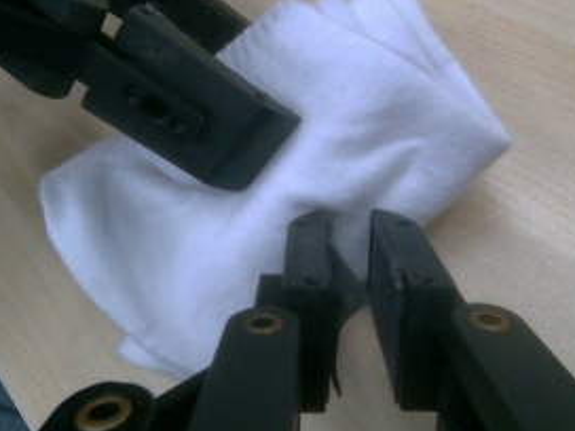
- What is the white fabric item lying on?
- The white fabric item is lying on a light wood-grain surface.
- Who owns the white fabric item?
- I can't tell from the photo who owns the white fabric item.
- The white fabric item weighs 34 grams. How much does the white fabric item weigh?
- 34 grams
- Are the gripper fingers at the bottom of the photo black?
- Yes, the gripper fingers at the bottom are black.
- How much is the distance from the sock at 366,113 to point 442,330, in centimeters? Round it. Don't use digits.
- Five centimetres
- Point 203,178 — depth, in centimeters? Round it. Don't use digits.
- Ten centimetres
